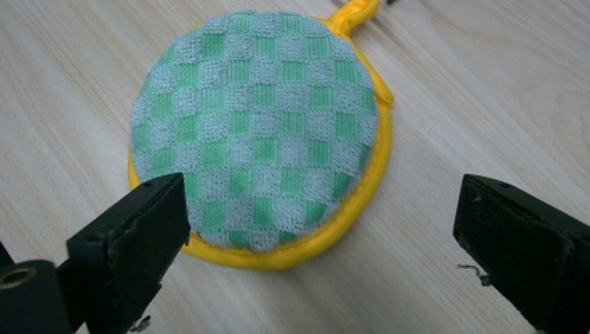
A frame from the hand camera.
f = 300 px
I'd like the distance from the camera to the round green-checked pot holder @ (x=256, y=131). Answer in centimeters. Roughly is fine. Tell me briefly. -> Roughly 12 cm from the viewpoint.
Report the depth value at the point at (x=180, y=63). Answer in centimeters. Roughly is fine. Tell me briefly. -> Depth: 13 cm.
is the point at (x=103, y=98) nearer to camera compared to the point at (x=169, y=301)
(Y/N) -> N
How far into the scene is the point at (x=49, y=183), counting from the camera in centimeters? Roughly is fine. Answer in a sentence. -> I'd estimate 15 cm.
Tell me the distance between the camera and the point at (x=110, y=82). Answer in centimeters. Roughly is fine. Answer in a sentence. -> It's about 16 cm away.
